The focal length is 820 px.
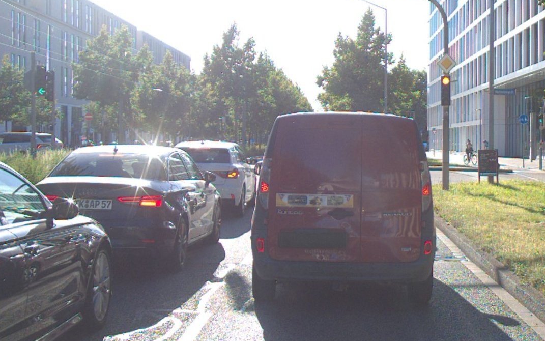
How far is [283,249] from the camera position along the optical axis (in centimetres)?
752

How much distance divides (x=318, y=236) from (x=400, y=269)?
2.60ft

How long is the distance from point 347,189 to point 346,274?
722 mm

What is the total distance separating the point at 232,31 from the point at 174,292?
205 feet

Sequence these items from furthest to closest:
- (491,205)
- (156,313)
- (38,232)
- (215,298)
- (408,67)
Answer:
(408,67)
(491,205)
(215,298)
(156,313)
(38,232)

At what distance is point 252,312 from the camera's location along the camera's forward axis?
7.53 metres

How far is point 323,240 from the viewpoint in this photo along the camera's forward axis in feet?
24.6

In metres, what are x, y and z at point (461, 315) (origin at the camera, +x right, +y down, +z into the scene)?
(1.71, 1.26, 7.36)

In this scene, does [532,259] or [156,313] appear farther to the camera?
[532,259]

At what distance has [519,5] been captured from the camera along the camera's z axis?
6579 centimetres

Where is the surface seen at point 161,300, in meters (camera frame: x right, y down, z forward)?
(-1.05, 1.18, 8.09)

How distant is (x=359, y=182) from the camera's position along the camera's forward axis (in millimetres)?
7465

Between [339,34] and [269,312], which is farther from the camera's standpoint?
[339,34]

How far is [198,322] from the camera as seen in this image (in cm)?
717

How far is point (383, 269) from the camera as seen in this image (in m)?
7.40

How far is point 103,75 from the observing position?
226 ft

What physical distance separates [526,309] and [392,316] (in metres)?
1.37

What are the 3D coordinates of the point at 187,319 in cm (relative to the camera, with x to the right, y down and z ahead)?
(-73, 124, 737)

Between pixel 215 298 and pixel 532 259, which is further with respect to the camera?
pixel 532 259

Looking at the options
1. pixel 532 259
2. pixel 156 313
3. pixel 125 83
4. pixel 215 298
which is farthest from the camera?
pixel 125 83

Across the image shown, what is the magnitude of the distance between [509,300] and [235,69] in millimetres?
61209

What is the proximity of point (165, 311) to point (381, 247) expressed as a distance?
2.02 meters

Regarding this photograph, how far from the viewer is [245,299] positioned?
8132mm
